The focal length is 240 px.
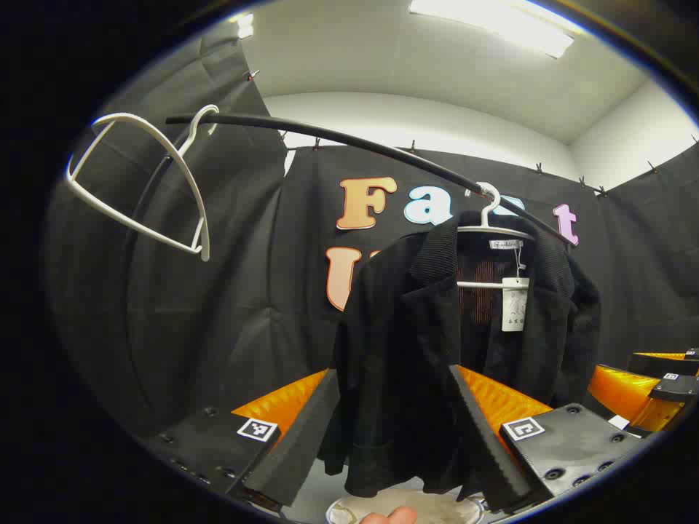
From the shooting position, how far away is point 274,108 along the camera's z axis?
59.81 inches

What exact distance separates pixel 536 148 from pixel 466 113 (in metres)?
0.696

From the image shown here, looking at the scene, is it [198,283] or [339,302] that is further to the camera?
[339,302]

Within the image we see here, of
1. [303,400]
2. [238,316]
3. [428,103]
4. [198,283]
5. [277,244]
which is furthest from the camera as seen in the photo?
[428,103]

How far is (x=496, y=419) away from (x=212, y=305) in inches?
35.17

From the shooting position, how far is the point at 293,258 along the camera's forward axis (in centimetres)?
107.8

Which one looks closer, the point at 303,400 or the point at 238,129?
the point at 303,400

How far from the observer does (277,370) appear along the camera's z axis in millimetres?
877

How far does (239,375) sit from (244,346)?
0.146 metres

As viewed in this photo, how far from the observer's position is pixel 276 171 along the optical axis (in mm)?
1141

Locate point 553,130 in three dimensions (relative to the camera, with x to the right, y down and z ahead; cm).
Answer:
(176.4, -143.5, 116.4)

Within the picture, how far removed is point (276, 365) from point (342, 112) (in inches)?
75.57

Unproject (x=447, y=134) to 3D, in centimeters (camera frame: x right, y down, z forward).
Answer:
(66.5, -108.1, 135.7)

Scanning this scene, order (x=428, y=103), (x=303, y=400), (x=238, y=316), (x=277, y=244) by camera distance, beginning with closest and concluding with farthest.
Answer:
(x=303, y=400), (x=238, y=316), (x=277, y=244), (x=428, y=103)

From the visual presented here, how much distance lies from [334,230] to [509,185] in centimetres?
96.3

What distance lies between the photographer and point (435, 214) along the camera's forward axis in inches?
38.19

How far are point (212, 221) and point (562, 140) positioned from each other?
9.160ft

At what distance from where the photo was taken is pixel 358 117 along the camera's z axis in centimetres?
144.8

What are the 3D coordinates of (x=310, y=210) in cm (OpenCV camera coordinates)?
(-20.6, -29.6, 116.0)

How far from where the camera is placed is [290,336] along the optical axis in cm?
95.9

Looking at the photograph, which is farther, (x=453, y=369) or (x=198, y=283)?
(x=198, y=283)

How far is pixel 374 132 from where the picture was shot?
4.618ft

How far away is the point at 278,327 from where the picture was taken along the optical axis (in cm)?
95.7
